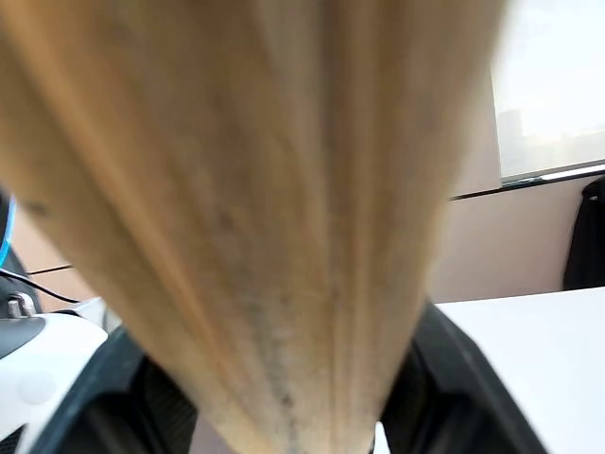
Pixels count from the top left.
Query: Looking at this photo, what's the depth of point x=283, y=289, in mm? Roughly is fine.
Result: 49 mm.
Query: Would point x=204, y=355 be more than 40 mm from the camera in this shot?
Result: Yes.
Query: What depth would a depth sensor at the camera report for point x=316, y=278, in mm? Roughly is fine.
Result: 48 mm.
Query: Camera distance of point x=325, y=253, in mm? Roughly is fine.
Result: 47 mm.
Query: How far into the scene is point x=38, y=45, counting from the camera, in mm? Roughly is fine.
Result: 42 mm.
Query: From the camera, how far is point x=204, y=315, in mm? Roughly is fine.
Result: 52 mm.
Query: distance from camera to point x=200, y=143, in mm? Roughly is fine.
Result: 41 mm.
